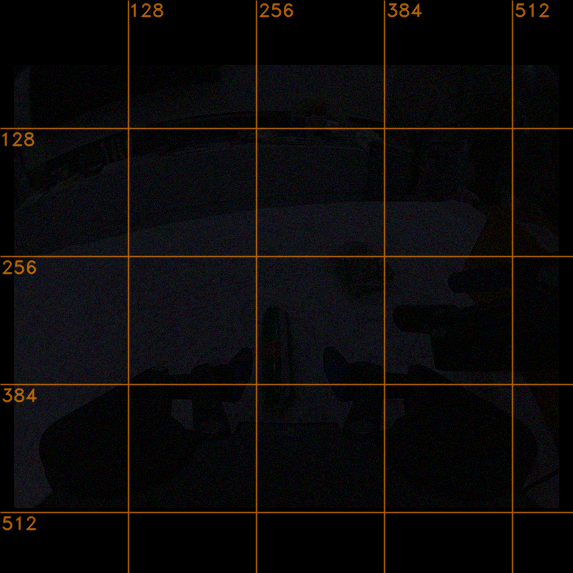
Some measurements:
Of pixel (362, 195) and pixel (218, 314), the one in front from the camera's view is pixel (218, 314).
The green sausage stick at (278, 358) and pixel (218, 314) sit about 8 cm from each other.
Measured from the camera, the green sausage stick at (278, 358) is 17 cm away.
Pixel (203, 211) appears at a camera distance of 124 cm.
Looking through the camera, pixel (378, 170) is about 127 cm away.
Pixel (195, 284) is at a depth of 25 cm.
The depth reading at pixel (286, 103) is 121 cm.
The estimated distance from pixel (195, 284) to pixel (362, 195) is 148 cm.
